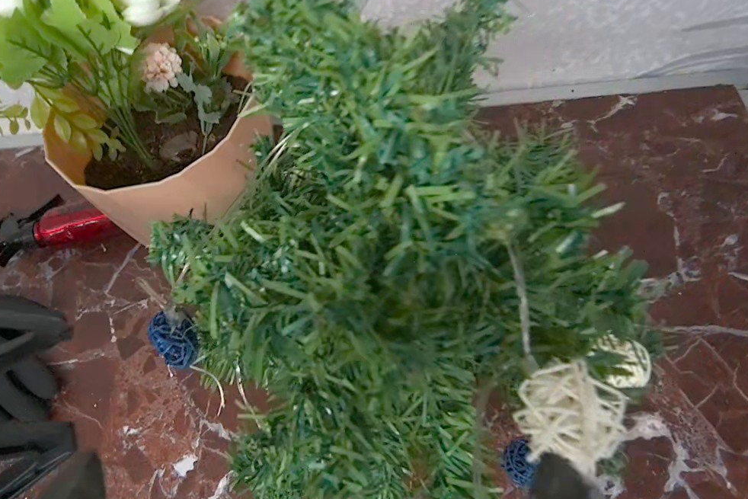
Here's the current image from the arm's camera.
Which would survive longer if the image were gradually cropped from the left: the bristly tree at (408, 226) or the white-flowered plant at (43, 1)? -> the bristly tree
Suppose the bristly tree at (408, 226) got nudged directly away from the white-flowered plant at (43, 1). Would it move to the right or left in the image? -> right
